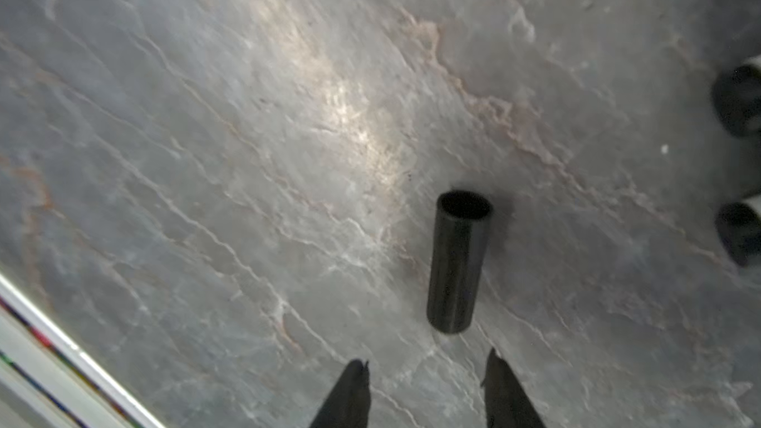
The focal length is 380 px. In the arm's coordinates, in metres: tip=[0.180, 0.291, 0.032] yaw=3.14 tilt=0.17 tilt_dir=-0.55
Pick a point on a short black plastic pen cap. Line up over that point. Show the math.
Short black plastic pen cap: pixel (461, 275)
Spot straight below the gripper: (431, 317)
Error right in the image ≈ 0.009 m
Error up in the image ≈ 0.025 m
Image right, in the arm's axes = (cos(yaw), sin(yaw)) = (cos(3.14), sin(3.14)) = (-1.000, 0.002)
Image up, in the arm's axes = (-sin(yaw), cos(yaw)) = (-0.002, -1.000)
Move = error right · image right + error up · image up = 0.009 · (-1.000, 0.002) + 0.025 · (-0.002, -1.000) = (-0.009, -0.025) m
Target = tip + move = (0.180, 0.291) + (-0.009, -0.025) = (0.171, 0.266) m
Distance to move = √((-0.009)² + (-0.025)²) = 0.027 m
Already lined up (within 0.02 m)? 0.027 ≥ 0.02, so no
